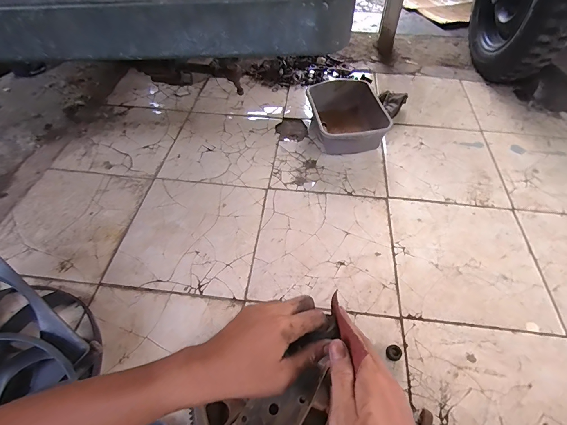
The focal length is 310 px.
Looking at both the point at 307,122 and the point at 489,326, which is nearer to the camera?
the point at 489,326

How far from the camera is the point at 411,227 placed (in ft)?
3.152

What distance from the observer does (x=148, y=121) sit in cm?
126.3

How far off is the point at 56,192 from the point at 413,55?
1723mm

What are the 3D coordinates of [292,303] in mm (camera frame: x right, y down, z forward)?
(9, 91, 308)

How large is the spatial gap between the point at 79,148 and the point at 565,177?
1.737 m

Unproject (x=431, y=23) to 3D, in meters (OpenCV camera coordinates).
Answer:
(0.890, -1.138, 1.850)

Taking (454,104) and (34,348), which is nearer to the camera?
(34,348)

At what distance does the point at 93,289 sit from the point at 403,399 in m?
0.824

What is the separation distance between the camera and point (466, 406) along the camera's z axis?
2.189 feet

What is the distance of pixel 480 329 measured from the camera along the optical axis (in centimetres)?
76.7

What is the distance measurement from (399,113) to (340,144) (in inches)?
14.59

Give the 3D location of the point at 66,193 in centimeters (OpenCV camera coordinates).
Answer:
(-69.7, -6.0, 99.0)

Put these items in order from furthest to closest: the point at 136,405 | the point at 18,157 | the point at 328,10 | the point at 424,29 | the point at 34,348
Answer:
the point at 424,29 → the point at 18,157 → the point at 34,348 → the point at 328,10 → the point at 136,405

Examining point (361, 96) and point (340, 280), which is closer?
point (340, 280)

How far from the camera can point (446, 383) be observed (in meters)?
0.694

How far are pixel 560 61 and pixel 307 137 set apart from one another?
1.458 m

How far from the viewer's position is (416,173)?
43.06 inches

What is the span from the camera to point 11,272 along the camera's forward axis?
68.9cm

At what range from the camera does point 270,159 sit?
1.151m

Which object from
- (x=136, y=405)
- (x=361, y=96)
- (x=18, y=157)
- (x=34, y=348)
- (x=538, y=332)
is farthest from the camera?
(x=361, y=96)

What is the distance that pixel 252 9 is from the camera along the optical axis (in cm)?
54.1

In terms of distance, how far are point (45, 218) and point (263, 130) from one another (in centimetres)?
79.8
